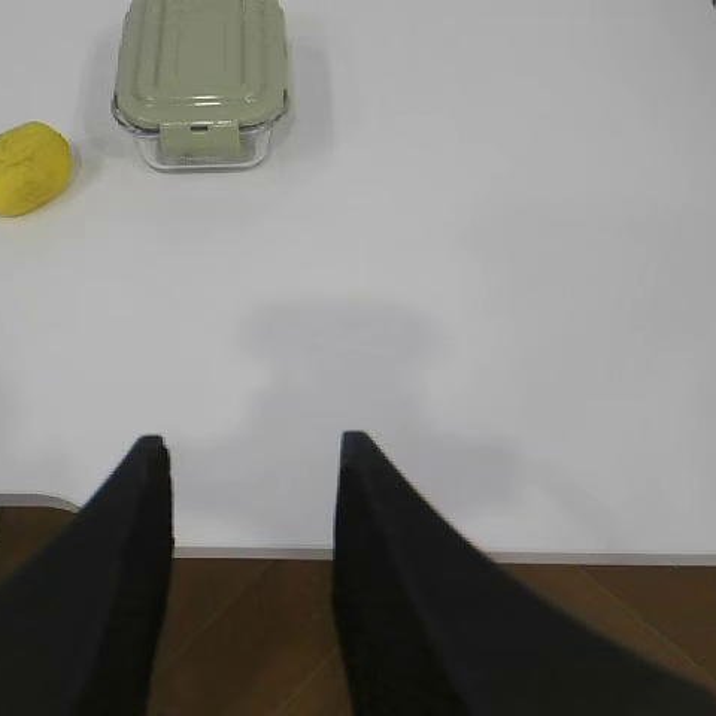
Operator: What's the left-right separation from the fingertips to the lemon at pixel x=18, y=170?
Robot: 12.8cm left
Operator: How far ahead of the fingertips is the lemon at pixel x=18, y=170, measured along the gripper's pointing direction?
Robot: about 33.5cm
